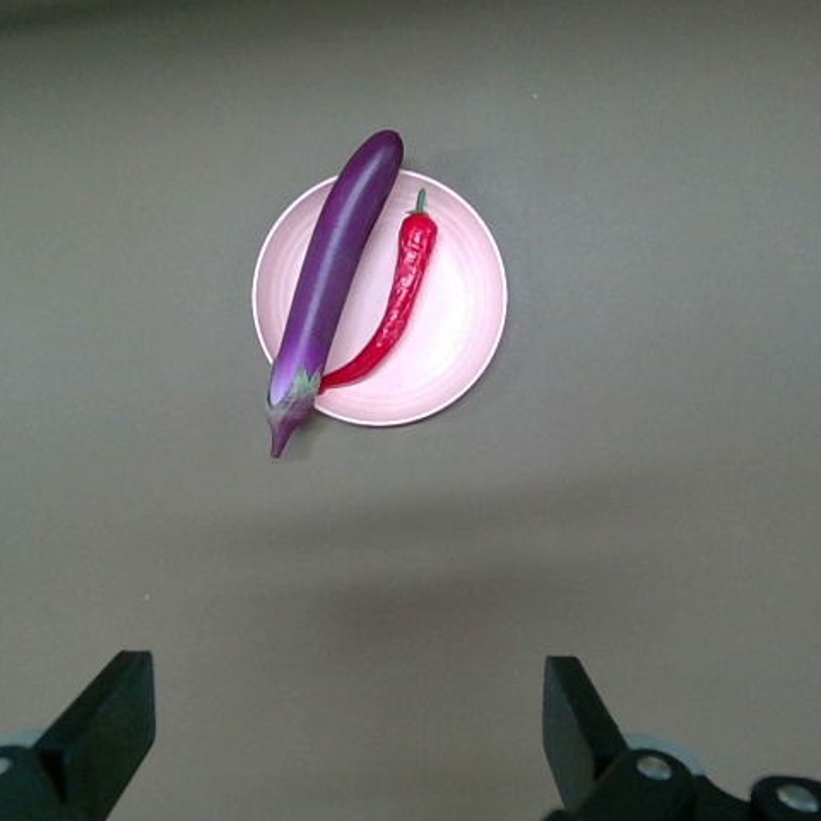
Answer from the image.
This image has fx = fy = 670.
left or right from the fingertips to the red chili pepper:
Right
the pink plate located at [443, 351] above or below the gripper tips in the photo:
Above
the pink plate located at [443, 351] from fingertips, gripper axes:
Right 49 millimetres, up 83 millimetres, forward 371 millimetres
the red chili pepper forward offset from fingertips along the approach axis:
356 millimetres
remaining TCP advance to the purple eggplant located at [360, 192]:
330 millimetres
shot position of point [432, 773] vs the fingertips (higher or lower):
Lower
